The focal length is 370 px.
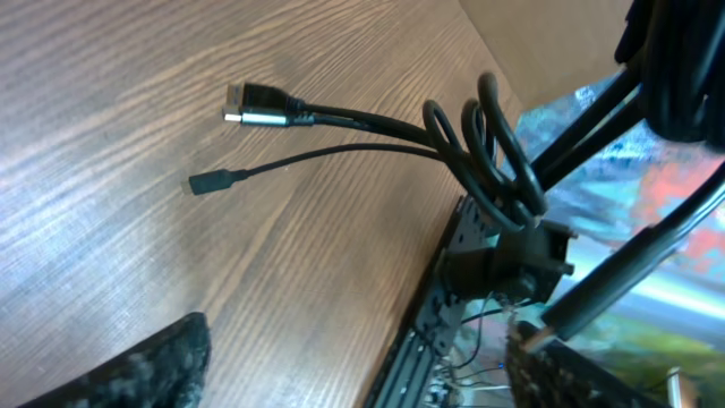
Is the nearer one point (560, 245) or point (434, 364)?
point (560, 245)

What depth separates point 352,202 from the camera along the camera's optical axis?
44.4 cm

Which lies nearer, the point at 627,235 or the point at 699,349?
the point at 627,235

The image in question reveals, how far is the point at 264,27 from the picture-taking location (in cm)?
42.4

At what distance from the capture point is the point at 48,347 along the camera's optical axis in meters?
0.24

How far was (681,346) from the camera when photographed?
1096 millimetres

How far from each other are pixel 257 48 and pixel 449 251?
34.5cm

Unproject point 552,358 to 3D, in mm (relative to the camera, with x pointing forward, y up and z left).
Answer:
(75, -32, -39)

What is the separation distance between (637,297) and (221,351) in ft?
1.27

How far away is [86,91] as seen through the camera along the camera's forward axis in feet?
0.96

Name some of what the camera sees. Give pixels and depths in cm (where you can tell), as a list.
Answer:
- small black plug [211,180]: 33.9 cm
- black metal rail [436,306]: 45.6 cm
- silver-tipped plug [246,108]

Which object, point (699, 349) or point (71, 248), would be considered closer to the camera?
point (71, 248)

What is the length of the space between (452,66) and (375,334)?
50.8 cm

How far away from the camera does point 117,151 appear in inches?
11.62

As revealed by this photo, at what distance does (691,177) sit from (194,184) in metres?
1.00

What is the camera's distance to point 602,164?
34.91 inches

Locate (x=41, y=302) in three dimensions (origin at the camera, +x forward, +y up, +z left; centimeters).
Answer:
(24.5, -6.5, 21.7)

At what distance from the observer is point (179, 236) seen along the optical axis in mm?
310
